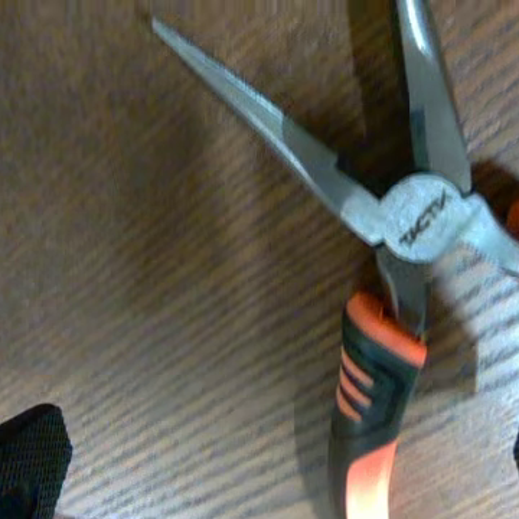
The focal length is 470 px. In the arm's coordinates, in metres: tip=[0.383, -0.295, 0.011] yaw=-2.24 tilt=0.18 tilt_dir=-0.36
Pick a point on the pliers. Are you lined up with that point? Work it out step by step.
Pliers: at (418, 216)
Going straight down, the gripper lands at: (293, 382)
Gap right in the picture ≈ 0.024 m
Gap up in the picture ≈ 0.043 m
Picture right, in the arm's axes = (cos(yaw), sin(yaw)) = (cos(-2.24), sin(-2.24)) = (-0.620, -0.784)
Picture up, in the arm's axes = (-sin(yaw), cos(yaw)) = (0.784, -0.620)
Move = gap right · picture right + gap up · picture up = 0.024 · (-0.620, -0.784) + 0.043 · (0.784, -0.620) = (0.019, -0.045) m
Goal = tip + move = (0.383, -0.295) + (0.019, -0.045) = (0.402, -0.340) m
Length of the move = √(0.019² + (-0.045)²) = 0.049 m
Lined up (within 0.02 m)? 0.049 ≥ 0.02, so no
